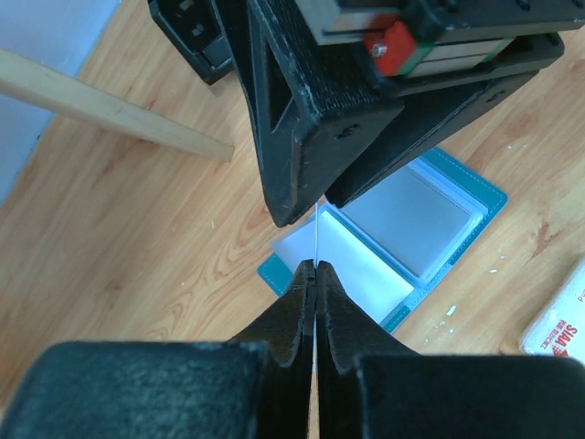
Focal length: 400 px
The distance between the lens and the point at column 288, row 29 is sixty-nine millimetres.
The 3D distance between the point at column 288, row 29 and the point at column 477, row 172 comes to two hundred twenty-nine millimetres.
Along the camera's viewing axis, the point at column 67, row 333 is four hundred sixty millimetres out.
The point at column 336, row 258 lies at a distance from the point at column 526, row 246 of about one hundred twenty-six millimetres.
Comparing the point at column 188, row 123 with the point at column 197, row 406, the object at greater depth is the point at column 188, row 123.
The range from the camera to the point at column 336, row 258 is two hundred eighty-seven millimetres.
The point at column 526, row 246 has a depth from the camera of two hundred forty-one millimetres.
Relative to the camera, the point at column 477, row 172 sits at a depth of two hundred sixty millimetres.
